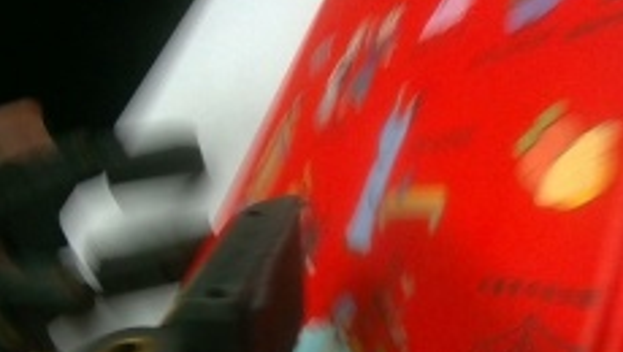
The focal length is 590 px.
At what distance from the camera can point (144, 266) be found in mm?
204

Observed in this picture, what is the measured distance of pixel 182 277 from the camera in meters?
0.209

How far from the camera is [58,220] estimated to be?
0.252 meters

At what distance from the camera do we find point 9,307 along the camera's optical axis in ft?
0.648

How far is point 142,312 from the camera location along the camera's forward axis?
0.212m

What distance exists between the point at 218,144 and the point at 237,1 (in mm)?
129

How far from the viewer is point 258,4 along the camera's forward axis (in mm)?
347

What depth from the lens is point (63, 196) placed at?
25.1 centimetres

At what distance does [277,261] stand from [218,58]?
287 mm

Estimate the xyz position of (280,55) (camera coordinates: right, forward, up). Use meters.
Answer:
(-0.013, 0.284, 0.056)

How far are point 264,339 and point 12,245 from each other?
20.0 cm

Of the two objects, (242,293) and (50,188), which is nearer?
(242,293)

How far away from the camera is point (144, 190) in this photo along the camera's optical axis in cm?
26.5

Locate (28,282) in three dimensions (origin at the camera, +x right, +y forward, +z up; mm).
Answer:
(-90, 202, -35)

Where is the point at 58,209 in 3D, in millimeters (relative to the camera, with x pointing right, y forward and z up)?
(-100, 251, -14)

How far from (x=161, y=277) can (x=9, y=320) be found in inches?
1.79

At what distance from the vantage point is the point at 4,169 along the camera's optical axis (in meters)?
0.259

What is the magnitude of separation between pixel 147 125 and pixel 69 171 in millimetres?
160

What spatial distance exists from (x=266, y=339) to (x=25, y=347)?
0.469 feet
